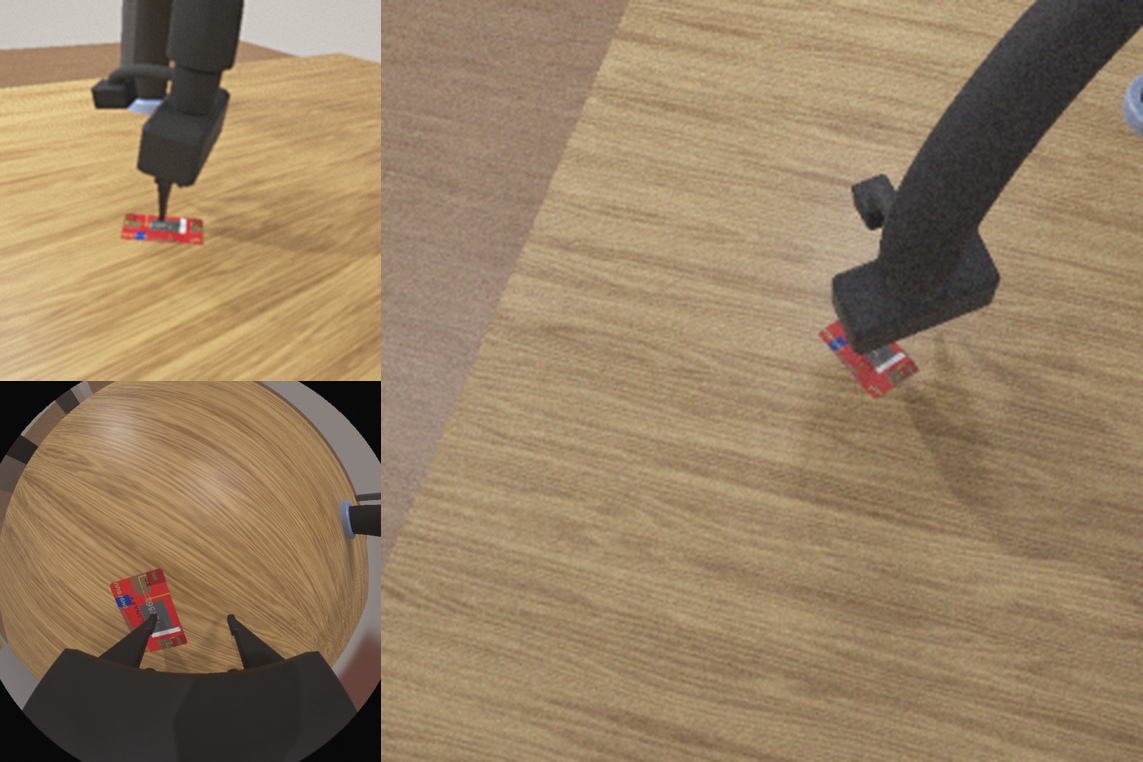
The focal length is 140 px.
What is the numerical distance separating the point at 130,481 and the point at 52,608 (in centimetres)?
18.1

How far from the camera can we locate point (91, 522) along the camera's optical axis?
10.0 cm

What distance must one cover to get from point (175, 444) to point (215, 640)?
217mm

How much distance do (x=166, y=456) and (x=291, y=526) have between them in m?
0.159

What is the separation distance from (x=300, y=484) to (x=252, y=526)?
125mm

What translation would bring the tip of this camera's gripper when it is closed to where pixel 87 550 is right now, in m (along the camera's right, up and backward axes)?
(-0.101, 0.061, 0.012)

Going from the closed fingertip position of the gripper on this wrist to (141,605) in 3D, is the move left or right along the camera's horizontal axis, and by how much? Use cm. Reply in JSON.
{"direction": "left", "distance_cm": 4.8}

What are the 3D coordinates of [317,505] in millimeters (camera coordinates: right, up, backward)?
(201, 104, -129)

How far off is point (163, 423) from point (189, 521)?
131 mm

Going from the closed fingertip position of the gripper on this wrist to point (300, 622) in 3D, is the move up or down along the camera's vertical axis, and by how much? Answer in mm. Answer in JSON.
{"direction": "down", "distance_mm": 41}

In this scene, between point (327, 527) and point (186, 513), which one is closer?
point (186, 513)

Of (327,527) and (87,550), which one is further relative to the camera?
(327,527)

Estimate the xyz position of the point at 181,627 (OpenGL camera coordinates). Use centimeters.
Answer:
(-0.9, -5.7, -12.9)

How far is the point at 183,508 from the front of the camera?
0.360 feet

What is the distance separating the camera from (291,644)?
166 mm

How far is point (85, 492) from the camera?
0.302 ft

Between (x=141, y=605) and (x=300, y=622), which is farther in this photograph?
(x=300, y=622)

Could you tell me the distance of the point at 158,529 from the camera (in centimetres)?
11.1

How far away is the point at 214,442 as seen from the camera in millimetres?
99

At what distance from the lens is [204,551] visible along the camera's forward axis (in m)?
0.119

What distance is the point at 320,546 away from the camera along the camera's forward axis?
0.461 ft

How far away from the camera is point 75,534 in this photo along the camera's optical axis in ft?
0.324

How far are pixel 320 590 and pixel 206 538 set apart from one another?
22.3 cm

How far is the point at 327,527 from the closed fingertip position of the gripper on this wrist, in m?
0.260

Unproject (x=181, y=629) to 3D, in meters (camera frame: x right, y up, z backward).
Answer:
(-0.009, -0.059, -0.129)
